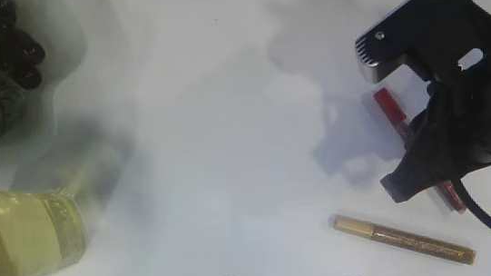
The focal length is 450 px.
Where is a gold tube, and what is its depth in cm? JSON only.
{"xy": [404, 240], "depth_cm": 38.6}
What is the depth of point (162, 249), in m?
0.369
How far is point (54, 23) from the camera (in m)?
0.330
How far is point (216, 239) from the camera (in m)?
0.374
